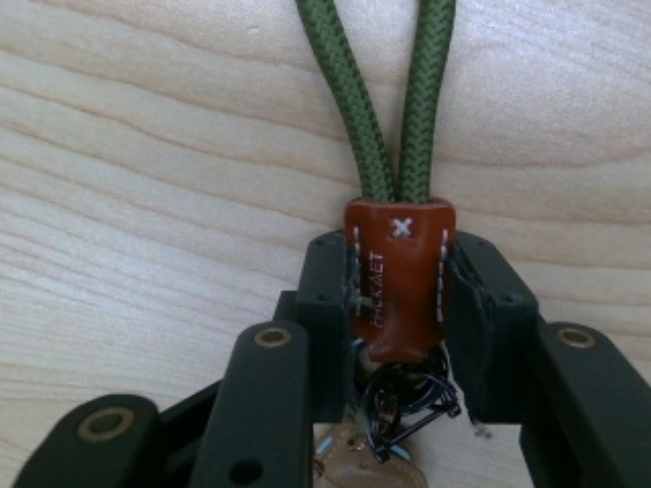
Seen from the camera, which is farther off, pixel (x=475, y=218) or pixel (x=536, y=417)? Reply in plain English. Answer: Probably pixel (x=475, y=218).
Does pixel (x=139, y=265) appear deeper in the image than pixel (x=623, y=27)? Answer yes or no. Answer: Yes.
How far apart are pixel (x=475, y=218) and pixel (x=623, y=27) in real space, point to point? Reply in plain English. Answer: About 50mm, straight-line.
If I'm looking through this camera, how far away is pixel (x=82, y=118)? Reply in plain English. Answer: 102mm from the camera.
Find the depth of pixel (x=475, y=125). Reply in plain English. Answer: It's roughly 95mm from the lens.
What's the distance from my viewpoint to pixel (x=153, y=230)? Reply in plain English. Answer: It's 109mm away.
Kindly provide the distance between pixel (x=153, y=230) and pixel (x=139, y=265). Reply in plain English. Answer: Estimated: 10mm.
